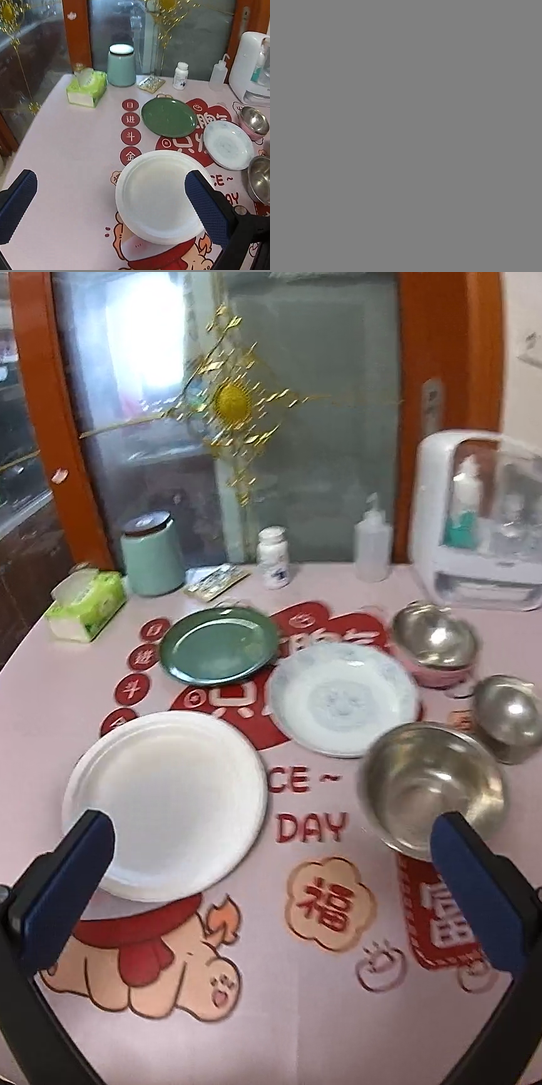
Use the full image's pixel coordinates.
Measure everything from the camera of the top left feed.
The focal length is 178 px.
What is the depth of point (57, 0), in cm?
57.0
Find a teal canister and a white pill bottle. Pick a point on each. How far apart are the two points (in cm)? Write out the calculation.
Teal canister: pixel (121, 66), depth ~ 59.9 cm
White pill bottle: pixel (181, 76), depth ~ 60.0 cm
Difference in the image plane ~ 22.5 cm
Depth difference = 60.0 - 59.9 = 0.1 cm
Total distance = sqrt(difference in the image plane**2 + depth difference**2) = sqrt(22.5**2 + 0.1**2) = 22.5 cm
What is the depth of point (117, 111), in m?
0.562
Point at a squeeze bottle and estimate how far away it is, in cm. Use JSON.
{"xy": [218, 76], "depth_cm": 59.8}
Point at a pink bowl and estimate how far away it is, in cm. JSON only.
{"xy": [254, 123], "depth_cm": 44.5}
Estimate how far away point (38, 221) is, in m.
0.316
